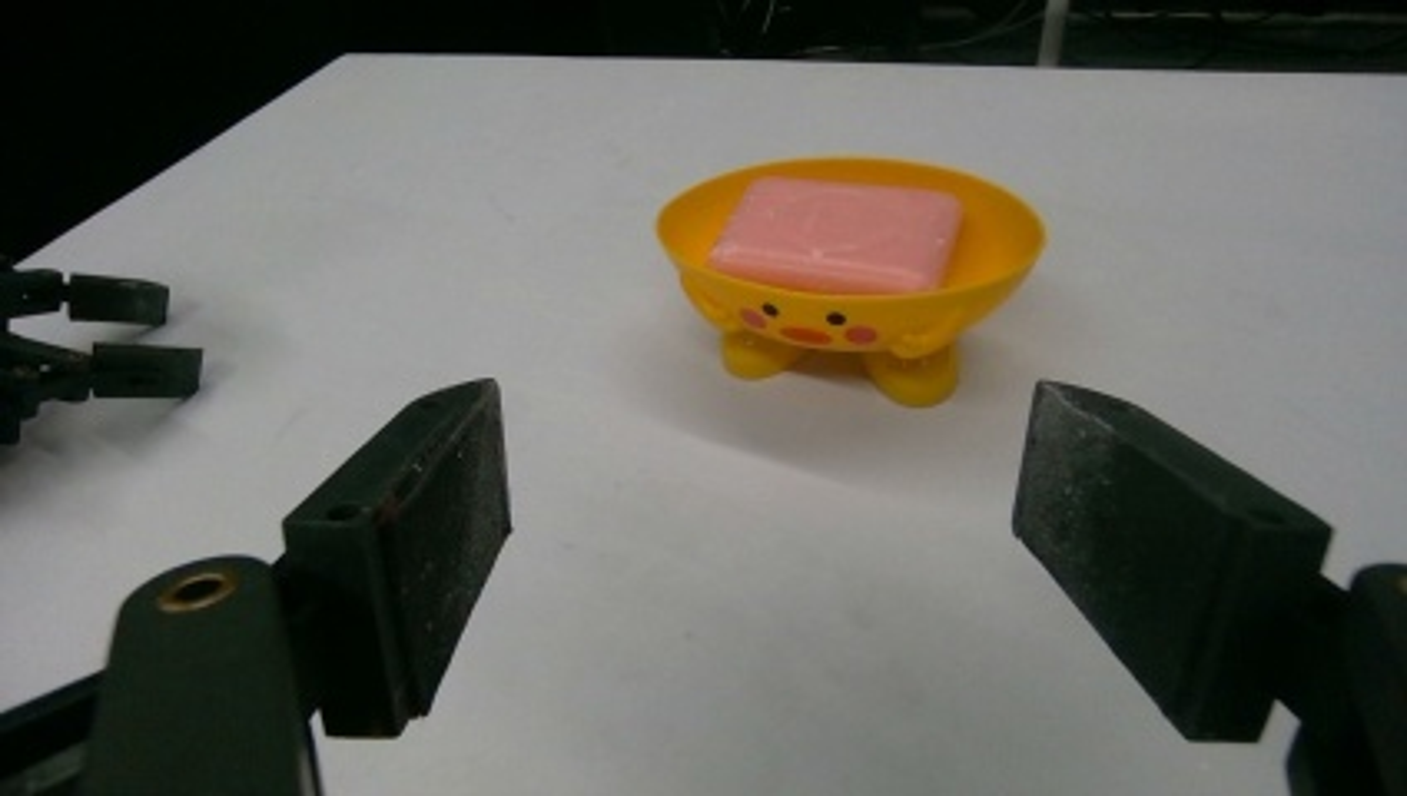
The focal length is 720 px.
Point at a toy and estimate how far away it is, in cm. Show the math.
Pixel: (778, 323)
Opposite edges: (661, 241), (1005, 300)
Apparent size = √((1005 - 661)² + (300 - 241)²) = 349 px
Actual size ≈ 11.5 cm
Depth = focal length · actual size / apparent size = 720 · 11.5 / 349 = 23.7 cm
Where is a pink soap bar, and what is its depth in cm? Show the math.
Pixel: (817, 237)
Opposite edges: (727, 228), (952, 248)
Apparent size = √((952 - 727)² + (248 - 228)²) = 226 px
Actual size ≈ 7.2 cm
Depth = focal length · actual size / apparent size = 720 · 7.2 / 226 = 22.9 cm
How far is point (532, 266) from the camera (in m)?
0.351
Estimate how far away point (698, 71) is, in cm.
46.1
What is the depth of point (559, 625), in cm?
22.2
